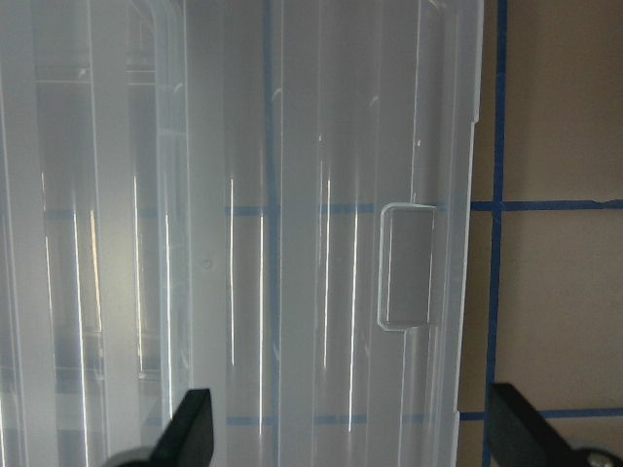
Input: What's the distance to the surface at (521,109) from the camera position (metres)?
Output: roughly 0.470 m
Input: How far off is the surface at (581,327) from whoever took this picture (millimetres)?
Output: roughly 504 mm
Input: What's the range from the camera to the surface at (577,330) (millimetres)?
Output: roughly 504 mm
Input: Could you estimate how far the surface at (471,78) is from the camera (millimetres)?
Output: roughly 344 mm
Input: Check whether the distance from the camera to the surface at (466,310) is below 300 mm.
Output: no
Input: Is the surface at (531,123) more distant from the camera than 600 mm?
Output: no
